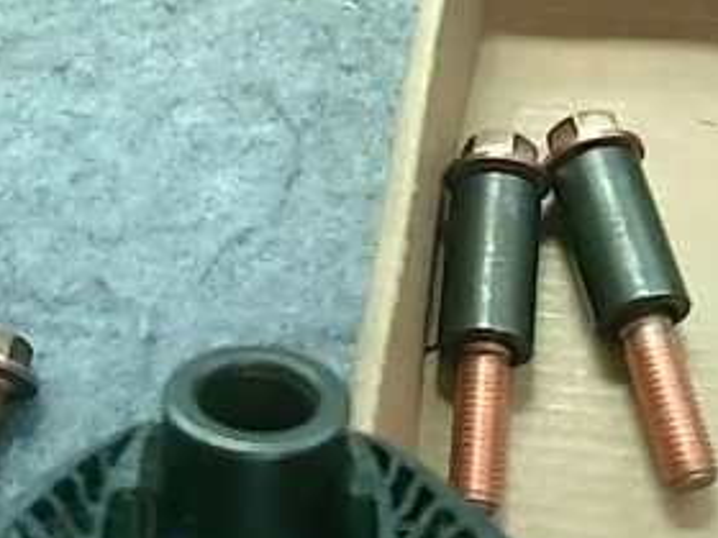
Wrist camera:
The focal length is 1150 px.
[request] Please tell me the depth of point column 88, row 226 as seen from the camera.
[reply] Approximately 249 millimetres
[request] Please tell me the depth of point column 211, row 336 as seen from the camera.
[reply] Approximately 233 millimetres
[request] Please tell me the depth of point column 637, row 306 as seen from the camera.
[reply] Approximately 214 millimetres
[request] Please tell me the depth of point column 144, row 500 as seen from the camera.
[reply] Approximately 114 millimetres
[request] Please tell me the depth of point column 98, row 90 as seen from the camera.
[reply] Approximately 269 millimetres
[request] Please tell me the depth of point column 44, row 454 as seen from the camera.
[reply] Approximately 223 millimetres
